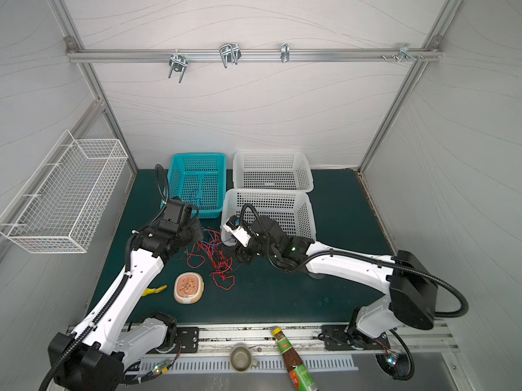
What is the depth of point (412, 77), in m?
0.891
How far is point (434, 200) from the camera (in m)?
0.823
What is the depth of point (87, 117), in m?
0.856
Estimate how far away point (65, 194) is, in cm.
72.3
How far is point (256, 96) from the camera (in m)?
0.948
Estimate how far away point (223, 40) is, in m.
0.805
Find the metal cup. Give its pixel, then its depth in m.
(241, 360), 0.712 m
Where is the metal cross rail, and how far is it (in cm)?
(72, 55), 78.9 cm
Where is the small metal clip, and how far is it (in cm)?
(285, 55), 80.0 cm
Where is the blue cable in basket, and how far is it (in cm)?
(203, 195), 113.4 cm
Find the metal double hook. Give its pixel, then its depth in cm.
(230, 52), 78.7 cm
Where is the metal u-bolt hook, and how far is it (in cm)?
(178, 62), 83.3 cm
